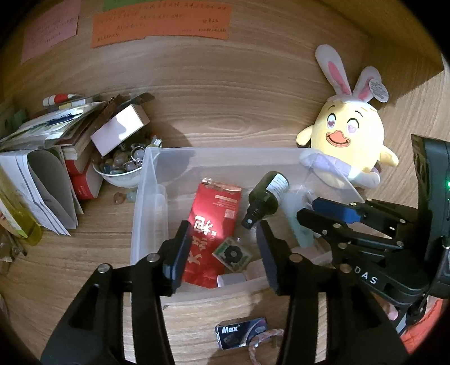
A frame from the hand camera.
**Question:** Compared with the right side of the image, does the left side show more or less of the white box at <120, 129>?
**Answer:** more

**Question:** If the two vertical halves of the frame changed places, would the part of the white box at <120, 129> be found to the left of the centre line?
**Answer:** no

